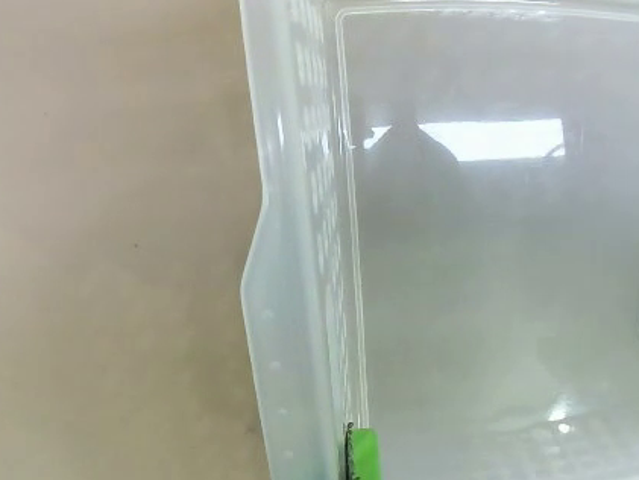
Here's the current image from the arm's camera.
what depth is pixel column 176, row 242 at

18.5 centimeters

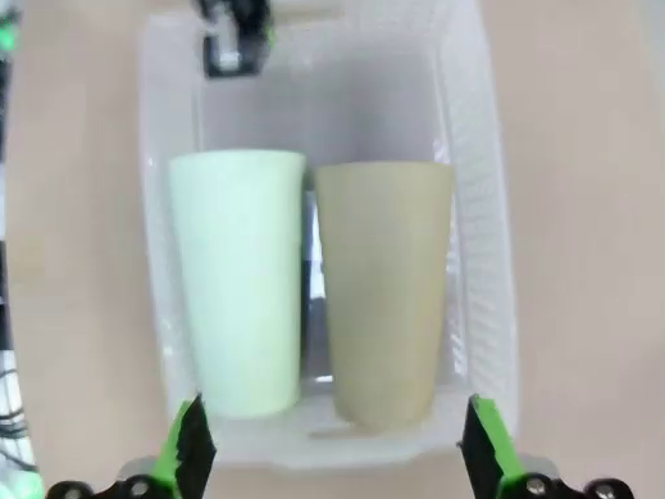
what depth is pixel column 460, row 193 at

33.1 centimeters

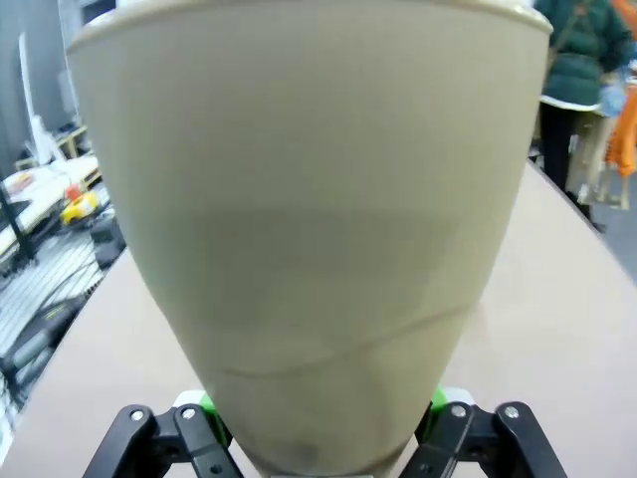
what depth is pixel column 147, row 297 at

33.0 centimeters

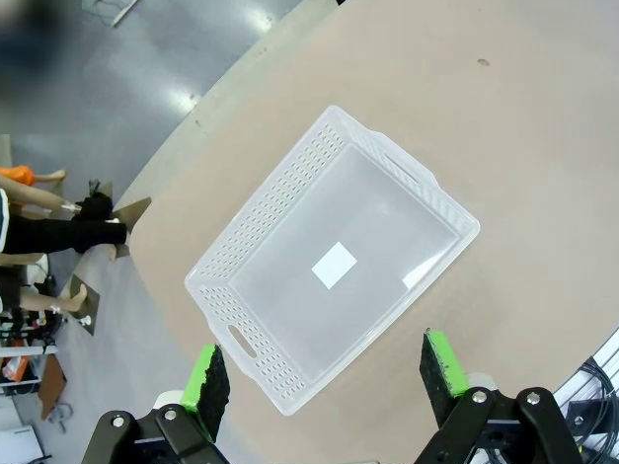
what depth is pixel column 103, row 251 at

159.9 centimeters

